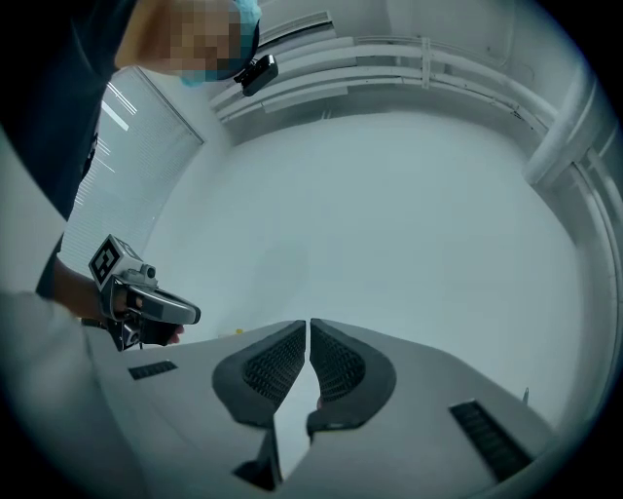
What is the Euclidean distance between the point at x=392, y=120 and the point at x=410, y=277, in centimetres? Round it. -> 123
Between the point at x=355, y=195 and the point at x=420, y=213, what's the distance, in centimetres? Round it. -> 33
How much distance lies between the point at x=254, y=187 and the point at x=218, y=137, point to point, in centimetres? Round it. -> 105
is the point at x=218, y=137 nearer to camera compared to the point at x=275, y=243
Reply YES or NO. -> NO
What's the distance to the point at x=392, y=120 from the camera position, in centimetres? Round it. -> 87
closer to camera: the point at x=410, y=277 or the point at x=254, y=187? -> point at x=410, y=277
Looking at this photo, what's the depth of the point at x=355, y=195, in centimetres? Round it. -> 73
